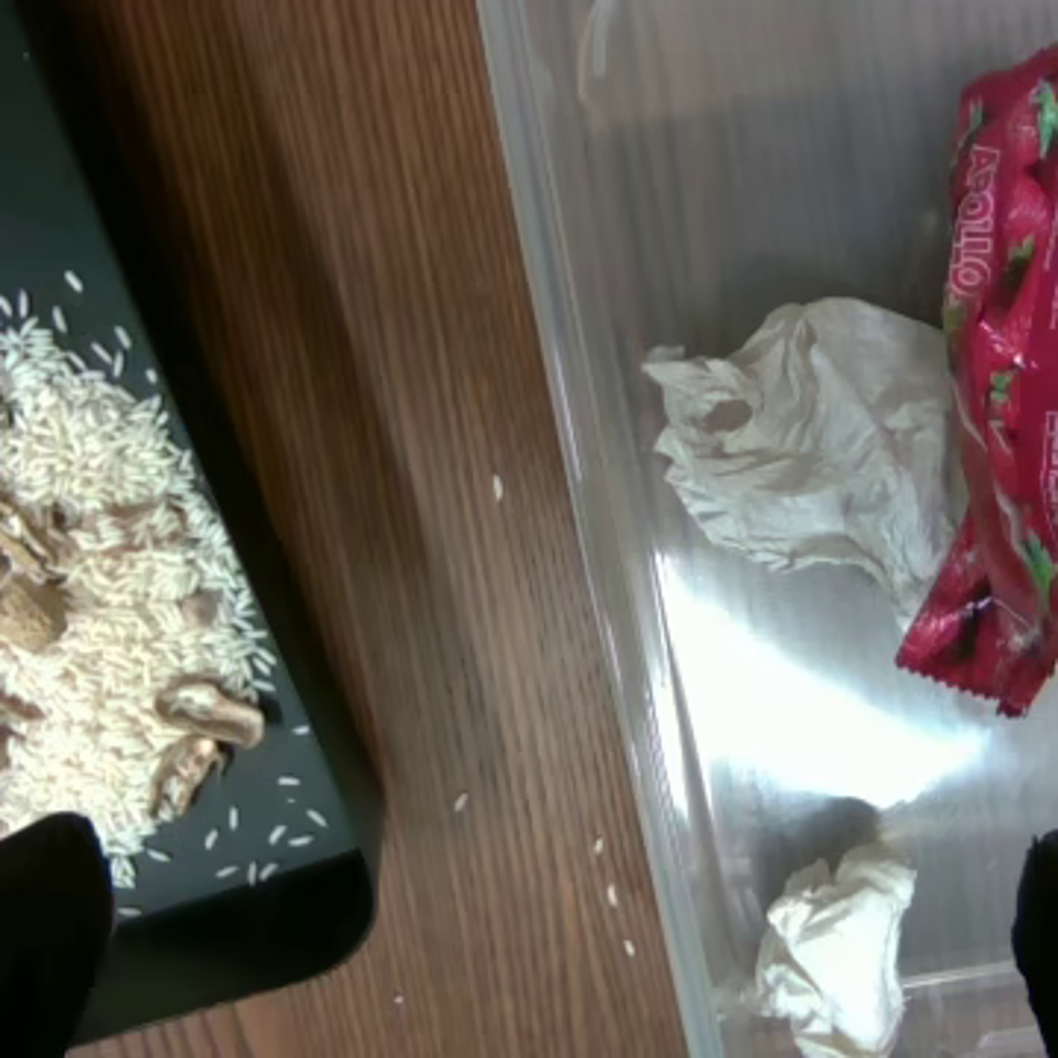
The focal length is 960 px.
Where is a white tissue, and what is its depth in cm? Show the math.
Pixel: (830, 985)
Opposite edges: (761, 944), (896, 954)
Apparent size = √((896 - 761)² + (954 - 944)²) = 135 px
Physical size ≈ 3.4 cm
Depth = focal length · physical size / apparent size = 960 · 3.4 / 135 = 24.2 cm
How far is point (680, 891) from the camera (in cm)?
27.0
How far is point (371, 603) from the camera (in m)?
0.258
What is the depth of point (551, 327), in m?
0.243
